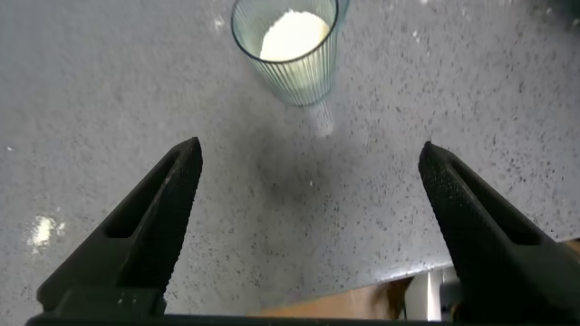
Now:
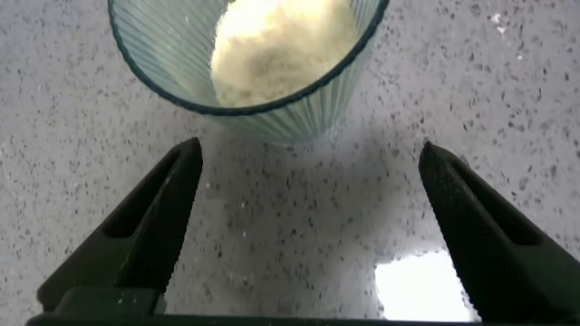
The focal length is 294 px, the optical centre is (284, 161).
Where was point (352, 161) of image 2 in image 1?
[336, 113]
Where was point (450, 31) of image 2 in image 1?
[391, 41]
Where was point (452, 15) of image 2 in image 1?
[392, 33]
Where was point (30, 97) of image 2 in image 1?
[142, 84]
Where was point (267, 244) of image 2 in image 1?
[287, 161]
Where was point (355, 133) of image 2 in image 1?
[338, 98]
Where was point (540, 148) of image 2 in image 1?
[439, 102]
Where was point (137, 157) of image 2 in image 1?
[209, 116]
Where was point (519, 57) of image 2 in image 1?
[427, 54]
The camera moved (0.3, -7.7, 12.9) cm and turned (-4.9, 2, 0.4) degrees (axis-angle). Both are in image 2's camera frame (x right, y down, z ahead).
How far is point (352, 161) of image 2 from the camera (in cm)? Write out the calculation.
Match in image 1: (336, 113)
Lens distortion: small
Corrected for the turn = (336, 113) rotated by (4.9, -2, -0.4) degrees = (326, 87)
Disparity in y = 87 - 161 = -74 px
Pixels from centre = 87 - 161 = -74 px
Depth = (focal length * move down - pixels from centre * move ahead) / disparity = (294 * (-7.7) - (-74) * 12.9) / (-74) = (-2263.8 - (-954.6)) / (-74) = -1309.2 / (-74) = 17.7 cm
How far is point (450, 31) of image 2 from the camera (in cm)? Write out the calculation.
Match in image 1: (391, 41)
Lens distortion: small
Corrected for the turn = (391, 41) rotated by (4.9, -2, -0.4) degrees = (383, 11)
Disparity in x = 383 - 450 = -67 px
Pixels from centre = 383 - 284 = 99 px
Depth = (focal length * move right - pixels from centre * move ahead) / disparity = (294 * 0.3 - 99 * 12.9) / (-67) = (88.2 - 1277.1) / (-67) = -1188.9 / (-67) = 17.7 cm
